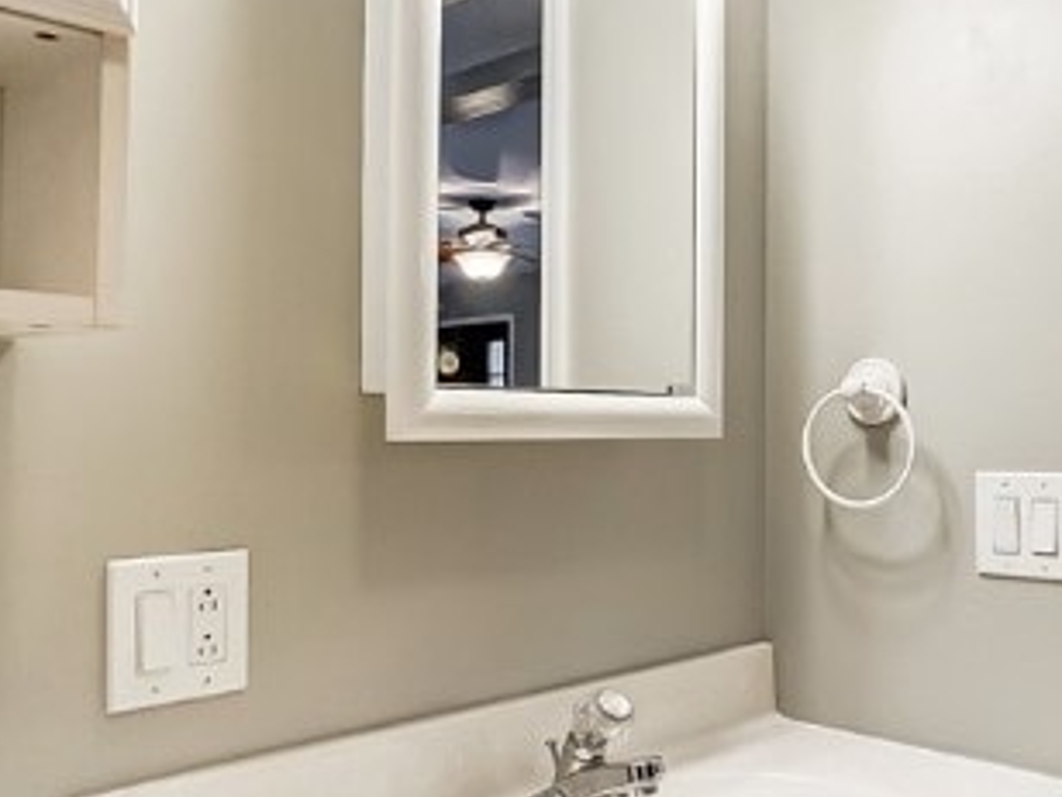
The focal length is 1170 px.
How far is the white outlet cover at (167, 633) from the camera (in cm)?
100.4
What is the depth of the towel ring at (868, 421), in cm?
150.6
